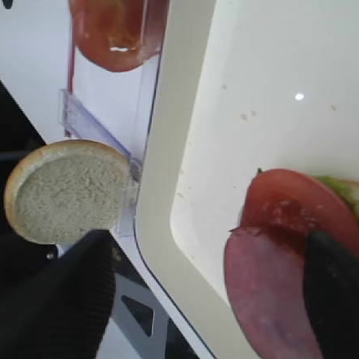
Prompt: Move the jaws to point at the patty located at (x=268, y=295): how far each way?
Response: Right 0.9 in, down 1.3 in

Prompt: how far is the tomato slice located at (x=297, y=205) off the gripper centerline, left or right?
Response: Right 1.3 in

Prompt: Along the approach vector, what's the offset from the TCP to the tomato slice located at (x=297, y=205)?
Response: 1.4 in

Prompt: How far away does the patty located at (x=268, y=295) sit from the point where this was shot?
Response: 6.1 in

